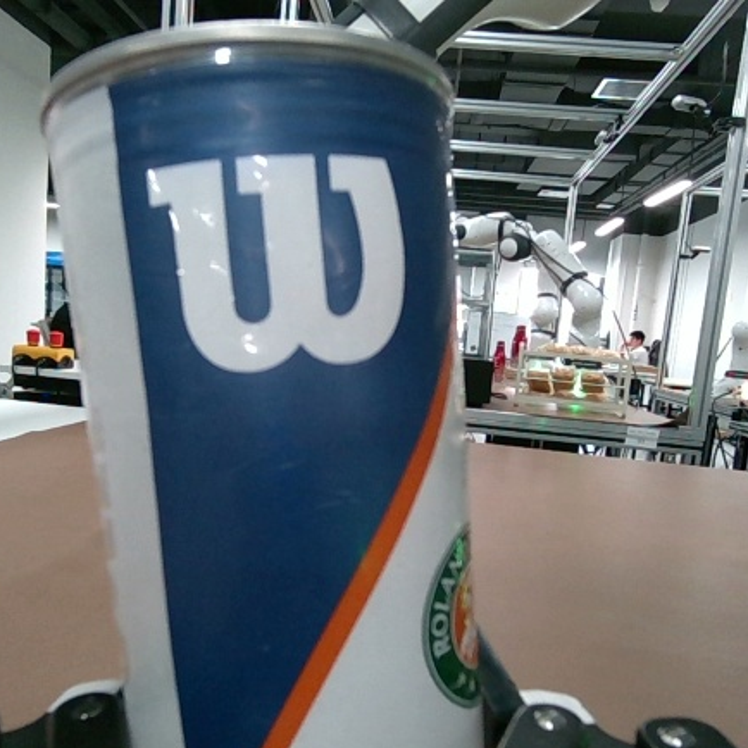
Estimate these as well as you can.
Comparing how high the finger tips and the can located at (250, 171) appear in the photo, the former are lower.
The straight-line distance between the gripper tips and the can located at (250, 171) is 12 cm.
